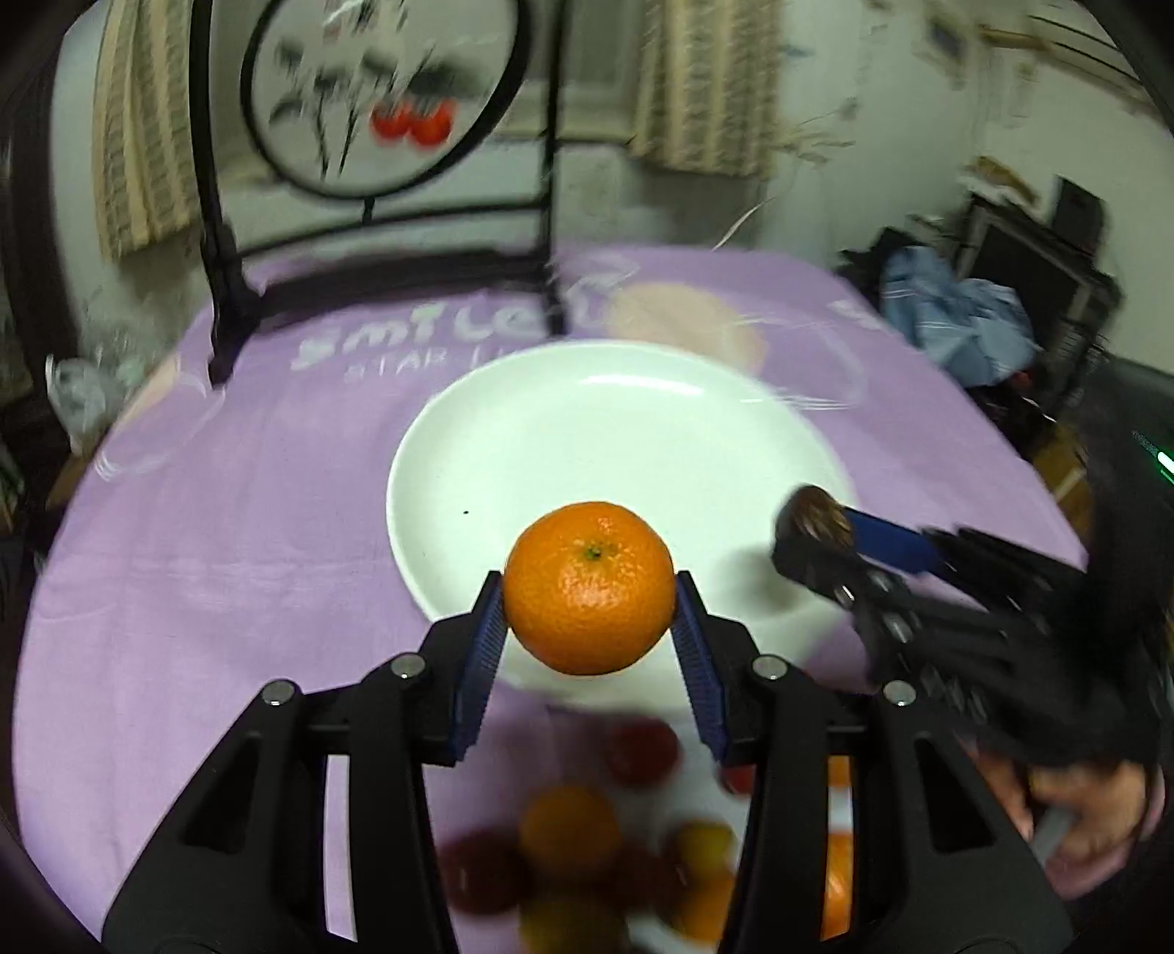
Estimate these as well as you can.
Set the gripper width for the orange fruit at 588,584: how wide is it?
4.2 cm
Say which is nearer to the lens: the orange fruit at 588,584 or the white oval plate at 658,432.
the orange fruit
